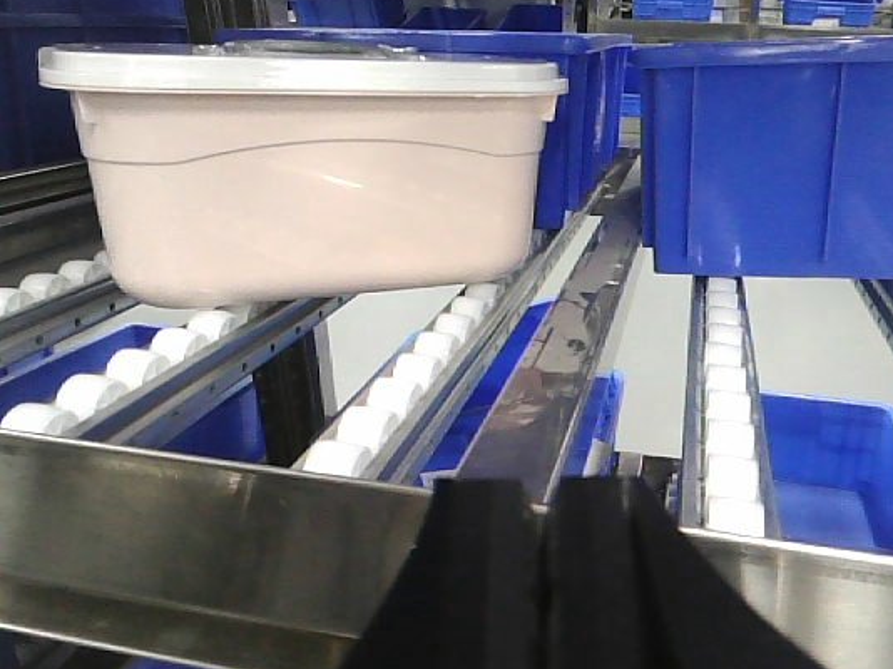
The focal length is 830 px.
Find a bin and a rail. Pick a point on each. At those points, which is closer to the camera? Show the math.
Bin: pixel (318, 169), depth: about 49.1 cm
Rail: pixel (201, 539), depth: about 31.4 cm
Compare the depths: 31.4 < 49.1
Closer: rail
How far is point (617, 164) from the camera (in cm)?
108.1
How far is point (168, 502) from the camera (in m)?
0.313
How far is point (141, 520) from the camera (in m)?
0.318
